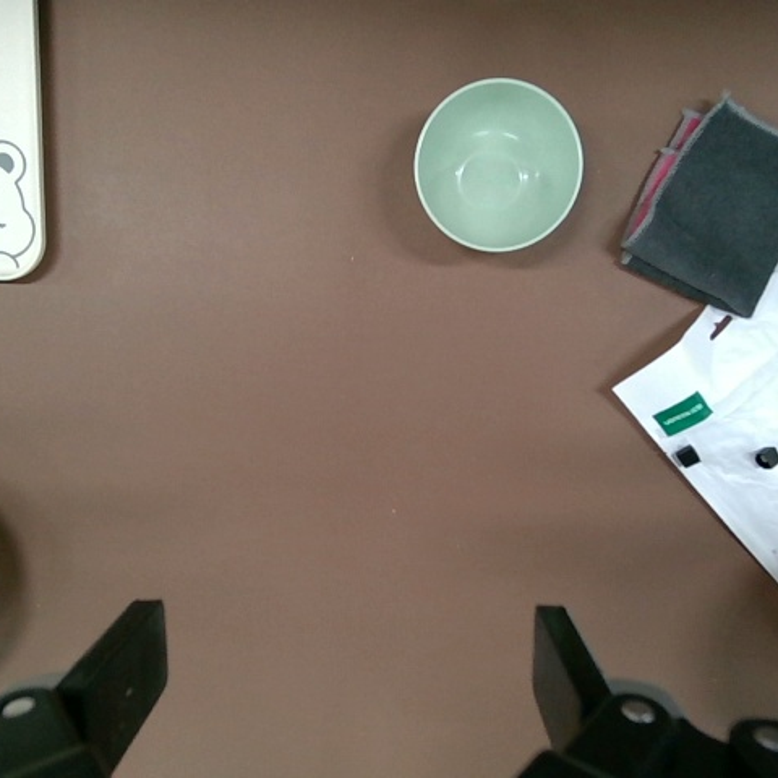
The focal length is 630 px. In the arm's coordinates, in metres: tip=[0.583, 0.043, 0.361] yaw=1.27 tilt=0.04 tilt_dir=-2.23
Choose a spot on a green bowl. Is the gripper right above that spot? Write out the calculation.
Green bowl: pixel (498, 161)
Going straight down, the gripper lands at: (394, 417)
Gap right in the picture ≈ 0.084 m
Gap up in the picture ≈ 0.205 m
Picture right, in the arm's axes = (cos(yaw), sin(yaw)) = (cos(1.27), sin(1.27)) = (0.296, 0.955)
Picture up, in the arm's axes = (-sin(yaw), cos(yaw)) = (-0.955, 0.296)
Move = gap right × picture right + gap up × picture up = 0.084 × (0.296, 0.955) + 0.205 × (-0.955, 0.296) = (-0.171, 0.141) m
New position = tip + move = (0.583, 0.043) + (-0.171, 0.141) = (0.412, 0.184) m
Distance to move = √((-0.171)² + 0.141²) = 0.222 m
Lined up (within 0.02 m)? 0.222 ≥ 0.02, so no
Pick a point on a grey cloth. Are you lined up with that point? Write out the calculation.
Grey cloth: pixel (710, 242)
Going straight down, the gripper lands at: (394, 417)
Gap right in the picture ≈ 0.250 m
Gap up in the picture ≈ 0.140 m
Picture right, in the arm's axes = (cos(yaw), sin(yaw)) = (cos(1.27), sin(1.27)) = (0.296, 0.955)
Picture up, in the arm's axes = (-sin(yaw), cos(yaw)) = (-0.955, 0.296)
Move = gap right × picture right + gap up × picture up = 0.250 × (0.296, 0.955) + 0.140 × (-0.955, 0.296) = (-0.060, 0.280) m
New position = tip + move = (0.583, 0.043) + (-0.060, 0.280) = (0.523, 0.323) m
Distance to move = √((-0.060)² + 0.280²) = 0.286 m
Lined up (within 0.02 m)? 0.286 ≥ 0.02, so no
